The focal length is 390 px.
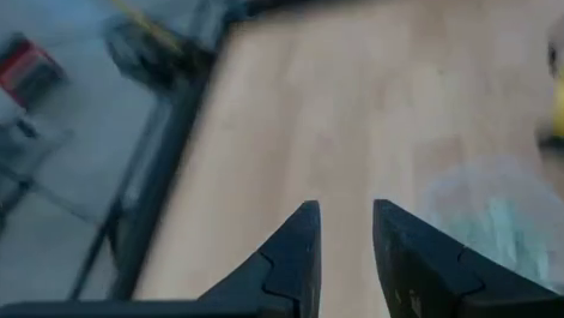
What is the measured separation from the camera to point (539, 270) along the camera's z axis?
286 mm

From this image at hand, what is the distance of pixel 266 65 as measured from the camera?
58.1 cm

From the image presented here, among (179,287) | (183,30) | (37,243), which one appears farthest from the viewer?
(183,30)

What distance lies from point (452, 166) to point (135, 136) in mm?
2077

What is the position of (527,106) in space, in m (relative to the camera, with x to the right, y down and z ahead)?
(0.244, -0.052, 0.366)

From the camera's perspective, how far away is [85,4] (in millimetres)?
3741

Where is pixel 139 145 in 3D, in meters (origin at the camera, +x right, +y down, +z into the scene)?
(-0.761, -0.072, 2.130)

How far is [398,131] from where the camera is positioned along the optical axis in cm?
41.5

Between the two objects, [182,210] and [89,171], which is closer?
[182,210]

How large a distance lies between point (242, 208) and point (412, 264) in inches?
14.94

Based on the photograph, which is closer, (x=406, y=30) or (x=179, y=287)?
(x=179, y=287)

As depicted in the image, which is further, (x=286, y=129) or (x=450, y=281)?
(x=286, y=129)

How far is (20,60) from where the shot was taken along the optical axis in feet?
9.450

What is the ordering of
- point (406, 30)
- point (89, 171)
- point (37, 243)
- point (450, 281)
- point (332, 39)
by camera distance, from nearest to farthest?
point (450, 281)
point (406, 30)
point (332, 39)
point (37, 243)
point (89, 171)

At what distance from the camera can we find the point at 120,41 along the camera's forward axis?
5.520ft

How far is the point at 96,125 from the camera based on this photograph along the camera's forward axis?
243.2cm

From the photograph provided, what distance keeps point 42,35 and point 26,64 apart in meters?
0.969

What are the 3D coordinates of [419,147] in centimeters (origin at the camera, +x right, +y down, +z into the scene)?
(14.3, -1.2, 39.4)

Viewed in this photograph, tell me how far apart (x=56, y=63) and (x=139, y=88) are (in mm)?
1151

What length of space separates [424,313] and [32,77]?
349.7cm

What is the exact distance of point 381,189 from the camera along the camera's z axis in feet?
1.264

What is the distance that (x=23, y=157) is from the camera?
2.581 meters
